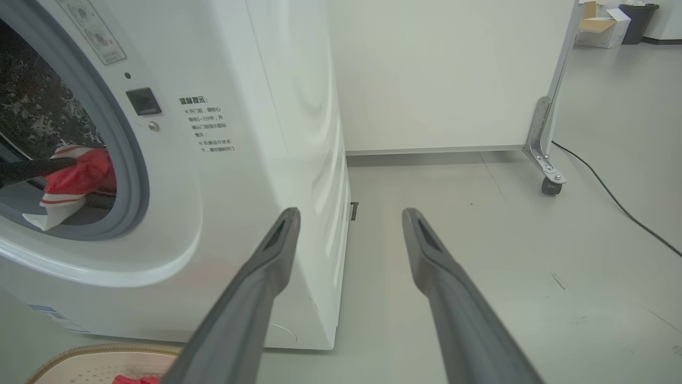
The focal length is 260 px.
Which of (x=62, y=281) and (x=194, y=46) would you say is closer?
(x=194, y=46)

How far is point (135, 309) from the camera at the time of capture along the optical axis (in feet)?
1.410

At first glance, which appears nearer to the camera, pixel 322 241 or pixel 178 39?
pixel 178 39

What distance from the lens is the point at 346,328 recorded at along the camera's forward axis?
0.549 metres

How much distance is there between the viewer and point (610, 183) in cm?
78.1

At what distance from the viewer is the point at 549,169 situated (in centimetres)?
78.3

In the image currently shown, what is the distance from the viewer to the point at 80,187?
0.321m

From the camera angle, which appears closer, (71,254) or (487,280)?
(71,254)

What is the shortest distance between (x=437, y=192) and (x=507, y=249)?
11.01 inches

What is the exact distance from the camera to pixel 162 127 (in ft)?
0.761

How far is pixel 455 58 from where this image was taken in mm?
743

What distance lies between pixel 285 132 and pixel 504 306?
564mm

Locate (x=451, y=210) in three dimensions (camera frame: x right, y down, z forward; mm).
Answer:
(347, -1, 785)

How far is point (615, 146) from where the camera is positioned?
93.4 cm

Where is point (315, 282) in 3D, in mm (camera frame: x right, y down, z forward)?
(-31, 103, 375)

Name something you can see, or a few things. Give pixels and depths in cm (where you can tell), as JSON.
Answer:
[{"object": "dark cable", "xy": [613, 197]}, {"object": "castor", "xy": [545, 183], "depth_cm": 77.7}]

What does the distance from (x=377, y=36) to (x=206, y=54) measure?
2.308ft

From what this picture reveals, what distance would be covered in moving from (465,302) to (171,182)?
29.7 centimetres
